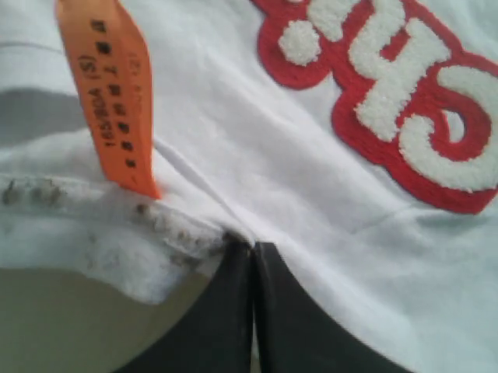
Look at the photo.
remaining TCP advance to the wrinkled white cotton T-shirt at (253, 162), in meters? 0.055
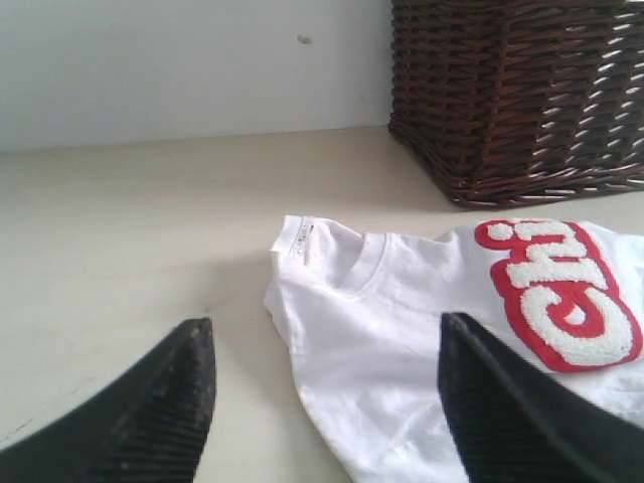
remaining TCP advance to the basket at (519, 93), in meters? 0.364
